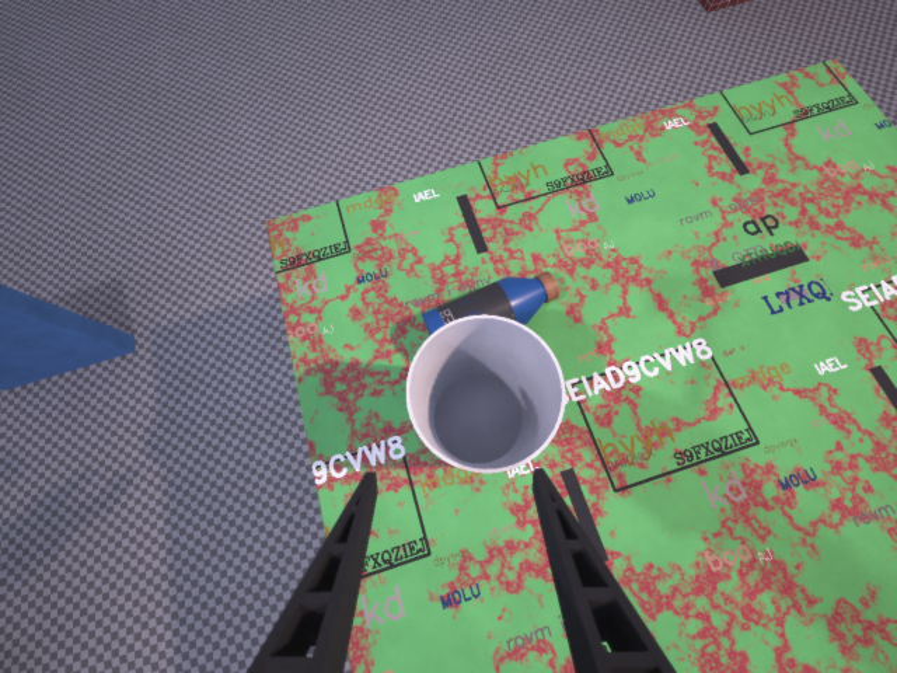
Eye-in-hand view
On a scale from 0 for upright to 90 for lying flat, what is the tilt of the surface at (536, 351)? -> 1 degree
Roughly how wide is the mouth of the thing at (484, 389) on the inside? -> 9.3 centimetres
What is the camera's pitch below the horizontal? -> 72 degrees
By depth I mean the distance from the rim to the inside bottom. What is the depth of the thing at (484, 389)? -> 15.8 centimetres
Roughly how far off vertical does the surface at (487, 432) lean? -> 90 degrees
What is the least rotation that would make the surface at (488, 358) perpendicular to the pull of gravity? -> 89 degrees
